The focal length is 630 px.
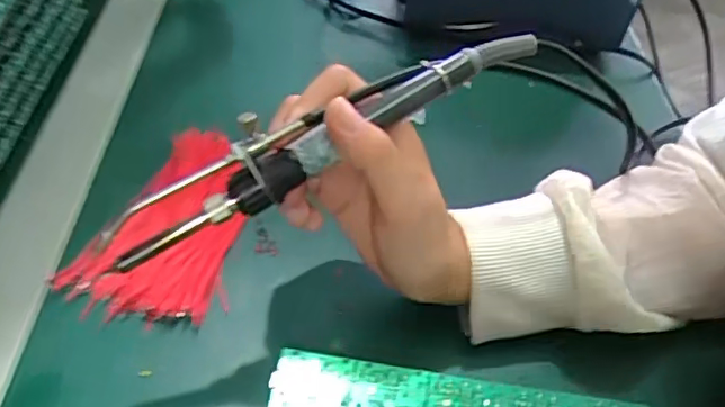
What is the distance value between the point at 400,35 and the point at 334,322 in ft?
0.848

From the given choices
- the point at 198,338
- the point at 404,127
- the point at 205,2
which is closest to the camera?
the point at 404,127

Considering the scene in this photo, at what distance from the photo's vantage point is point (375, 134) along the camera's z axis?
259 millimetres

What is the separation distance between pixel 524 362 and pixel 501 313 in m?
0.034

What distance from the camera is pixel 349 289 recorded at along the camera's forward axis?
0.345 m

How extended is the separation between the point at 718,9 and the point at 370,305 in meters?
1.677

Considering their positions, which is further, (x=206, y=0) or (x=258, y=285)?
(x=206, y=0)

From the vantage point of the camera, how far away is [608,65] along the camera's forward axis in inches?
19.47

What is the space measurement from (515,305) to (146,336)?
0.594ft

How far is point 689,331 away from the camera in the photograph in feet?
1.102

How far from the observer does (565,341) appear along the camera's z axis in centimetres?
32.6

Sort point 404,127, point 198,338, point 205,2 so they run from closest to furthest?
point 404,127 < point 198,338 < point 205,2

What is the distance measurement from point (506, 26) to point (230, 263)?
0.278 meters

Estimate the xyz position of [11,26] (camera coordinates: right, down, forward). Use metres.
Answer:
(-0.215, -0.108, 0.388)

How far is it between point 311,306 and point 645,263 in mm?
172

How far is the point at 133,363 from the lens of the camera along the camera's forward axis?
303 mm

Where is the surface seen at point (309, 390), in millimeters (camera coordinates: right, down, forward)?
(-24, 85, 287)

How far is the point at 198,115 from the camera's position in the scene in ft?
1.493

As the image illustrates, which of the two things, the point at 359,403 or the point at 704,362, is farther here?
the point at 704,362

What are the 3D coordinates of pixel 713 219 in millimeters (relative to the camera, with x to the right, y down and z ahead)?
(175, 8, 317)

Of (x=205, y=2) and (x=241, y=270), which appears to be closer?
(x=241, y=270)

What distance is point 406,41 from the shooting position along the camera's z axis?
495 mm

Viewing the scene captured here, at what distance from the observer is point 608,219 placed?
316 millimetres
